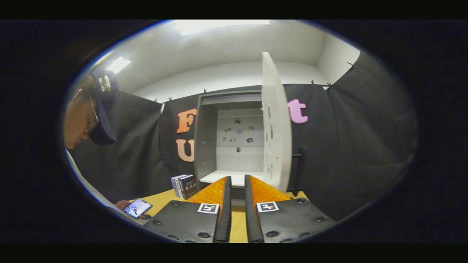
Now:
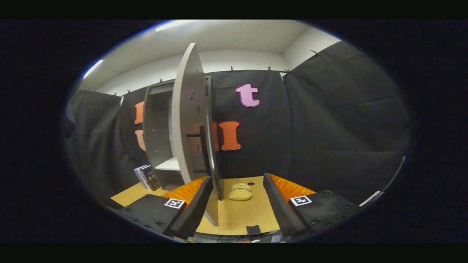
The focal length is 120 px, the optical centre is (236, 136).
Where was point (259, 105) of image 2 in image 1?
[307, 122]
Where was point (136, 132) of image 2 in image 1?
[178, 141]
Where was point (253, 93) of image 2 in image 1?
[301, 109]
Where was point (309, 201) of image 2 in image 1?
on the gripper
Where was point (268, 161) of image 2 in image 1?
[313, 177]
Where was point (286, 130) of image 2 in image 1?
[331, 146]
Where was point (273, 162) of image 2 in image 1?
[317, 178]
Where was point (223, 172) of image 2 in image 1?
hidden
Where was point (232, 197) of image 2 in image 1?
hidden
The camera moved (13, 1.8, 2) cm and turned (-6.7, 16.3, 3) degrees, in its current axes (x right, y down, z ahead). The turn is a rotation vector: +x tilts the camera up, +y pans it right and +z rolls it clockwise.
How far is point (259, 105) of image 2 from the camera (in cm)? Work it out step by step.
Same point in image 1: (307, 122)
Lens distortion: too large to triangulate
Depth by eye ~ 91.2 cm
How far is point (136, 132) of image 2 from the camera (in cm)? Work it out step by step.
Same point in image 1: (178, 141)
Lens distortion: too large to triangulate
Depth by eye ~ 89.0 cm
